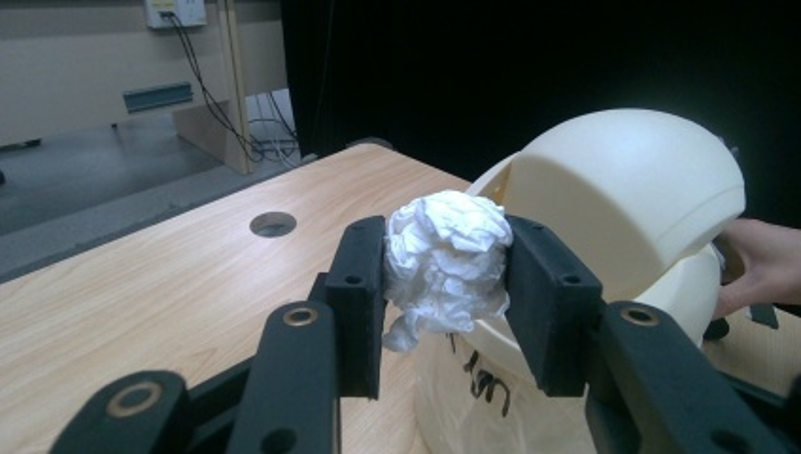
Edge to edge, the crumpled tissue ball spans 2.7 centimetres.
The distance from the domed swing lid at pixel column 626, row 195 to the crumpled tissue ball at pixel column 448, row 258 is 10.5 centimetres.
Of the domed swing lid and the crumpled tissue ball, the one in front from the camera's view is the crumpled tissue ball.
